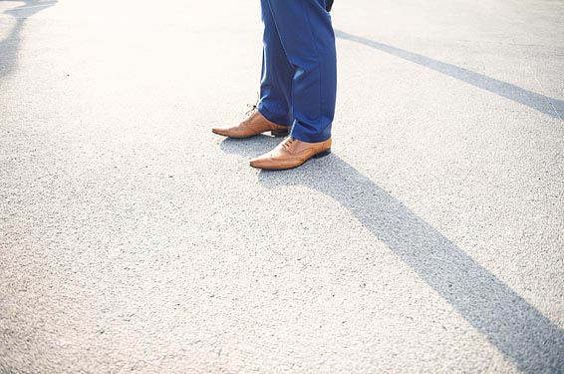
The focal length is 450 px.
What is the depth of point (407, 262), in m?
1.209
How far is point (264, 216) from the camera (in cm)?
135.9
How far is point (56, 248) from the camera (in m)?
1.226
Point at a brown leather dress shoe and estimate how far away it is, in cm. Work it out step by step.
Location: (291, 154)
Edges: (250, 164), (330, 145)
Size in pixels = √((330 - 250)² + (164 - 145)²) = 82 px
True size ≈ 29.0 cm
Depth = focal length · true size / size in pixels = 450 · 29.0 / 82 = 159.1 cm
